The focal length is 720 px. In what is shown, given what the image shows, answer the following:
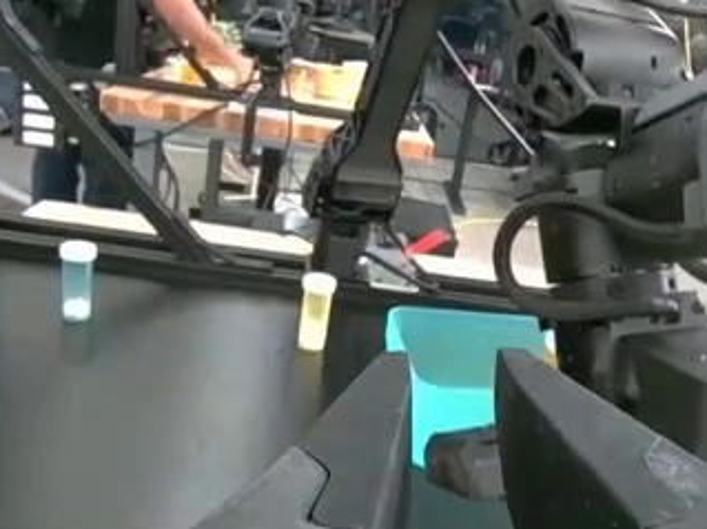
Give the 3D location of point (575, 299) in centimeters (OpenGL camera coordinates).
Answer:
(9.5, -1.5, -30.5)

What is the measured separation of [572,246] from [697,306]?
6.0 cm

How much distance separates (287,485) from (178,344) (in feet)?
1.802

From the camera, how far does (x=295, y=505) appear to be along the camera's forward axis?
0.064m

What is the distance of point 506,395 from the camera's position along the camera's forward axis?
0.097m

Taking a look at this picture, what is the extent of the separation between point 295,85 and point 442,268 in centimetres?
114.7

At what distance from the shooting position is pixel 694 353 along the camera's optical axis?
0.893 ft

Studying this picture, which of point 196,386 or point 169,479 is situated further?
point 196,386

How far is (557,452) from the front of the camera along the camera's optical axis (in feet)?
0.255

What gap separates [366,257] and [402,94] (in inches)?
7.37

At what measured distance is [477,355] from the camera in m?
0.574

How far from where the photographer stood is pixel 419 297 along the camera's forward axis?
2.385ft

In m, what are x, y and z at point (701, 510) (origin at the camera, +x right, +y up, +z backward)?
(0.030, -0.021, -0.060)

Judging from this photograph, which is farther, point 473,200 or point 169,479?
point 473,200

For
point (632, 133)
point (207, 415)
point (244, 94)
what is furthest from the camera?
point (244, 94)

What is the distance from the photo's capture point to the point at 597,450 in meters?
0.072

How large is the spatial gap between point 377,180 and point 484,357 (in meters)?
0.202

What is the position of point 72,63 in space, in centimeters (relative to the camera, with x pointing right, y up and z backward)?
(-68.7, 49.4, -181.6)

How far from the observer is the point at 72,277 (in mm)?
601

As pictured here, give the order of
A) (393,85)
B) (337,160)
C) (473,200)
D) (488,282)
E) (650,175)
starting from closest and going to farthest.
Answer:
(650,175) → (393,85) → (337,160) → (488,282) → (473,200)

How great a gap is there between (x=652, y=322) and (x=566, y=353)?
0.129ft

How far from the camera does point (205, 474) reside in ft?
1.463

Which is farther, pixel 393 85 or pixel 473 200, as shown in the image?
pixel 473 200
